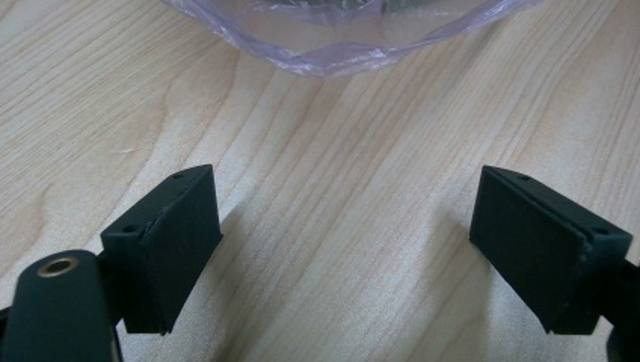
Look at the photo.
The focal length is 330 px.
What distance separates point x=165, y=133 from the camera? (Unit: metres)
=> approximately 0.119 metres
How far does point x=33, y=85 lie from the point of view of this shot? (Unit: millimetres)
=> approximately 128 millimetres
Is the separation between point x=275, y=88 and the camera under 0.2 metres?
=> yes
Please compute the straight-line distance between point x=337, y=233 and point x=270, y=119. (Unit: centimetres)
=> approximately 4.9 centimetres
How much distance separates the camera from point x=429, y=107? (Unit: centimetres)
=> approximately 12.5 centimetres
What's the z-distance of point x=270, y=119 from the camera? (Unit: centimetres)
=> approximately 12.2 centimetres
